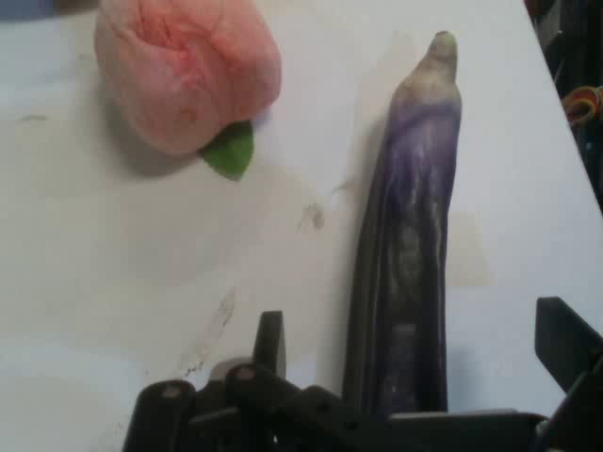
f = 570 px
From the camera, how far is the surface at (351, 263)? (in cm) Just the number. 24.7
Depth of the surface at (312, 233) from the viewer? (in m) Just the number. 0.249
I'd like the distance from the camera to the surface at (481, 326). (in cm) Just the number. 24.3
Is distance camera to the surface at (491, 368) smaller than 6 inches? Nope.
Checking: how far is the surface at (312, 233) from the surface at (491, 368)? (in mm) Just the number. 94
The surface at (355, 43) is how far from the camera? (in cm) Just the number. 27.2
